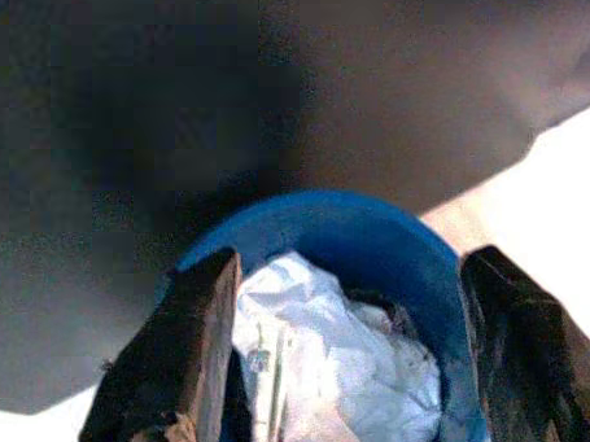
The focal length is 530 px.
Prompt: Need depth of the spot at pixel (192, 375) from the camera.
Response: 2.8 inches.

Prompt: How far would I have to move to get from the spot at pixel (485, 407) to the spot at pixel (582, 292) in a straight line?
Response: 27.8 inches.

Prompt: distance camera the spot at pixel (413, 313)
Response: 22.8 inches.

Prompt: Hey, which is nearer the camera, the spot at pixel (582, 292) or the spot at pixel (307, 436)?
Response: The spot at pixel (307, 436).

